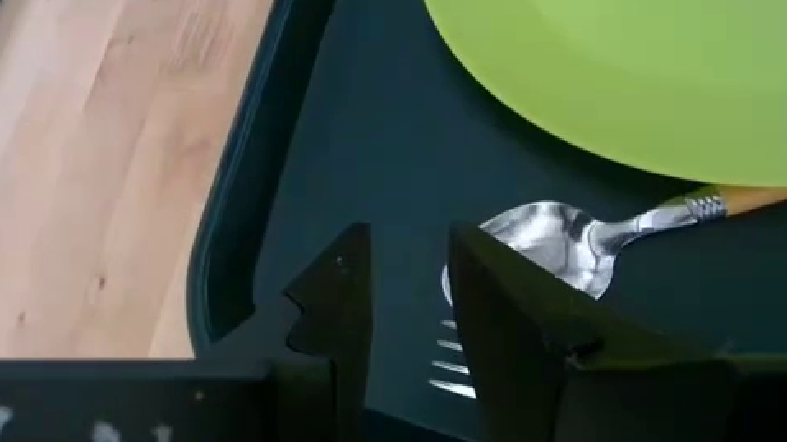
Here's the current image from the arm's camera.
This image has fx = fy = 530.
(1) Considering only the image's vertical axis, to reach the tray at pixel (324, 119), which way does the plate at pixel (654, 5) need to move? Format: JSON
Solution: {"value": "down"}
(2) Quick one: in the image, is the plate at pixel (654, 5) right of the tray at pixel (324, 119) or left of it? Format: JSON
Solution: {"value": "right"}
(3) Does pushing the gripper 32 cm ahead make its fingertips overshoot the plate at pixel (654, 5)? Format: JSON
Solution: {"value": true}
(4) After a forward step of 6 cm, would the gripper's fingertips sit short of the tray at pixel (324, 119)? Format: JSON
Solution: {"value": true}
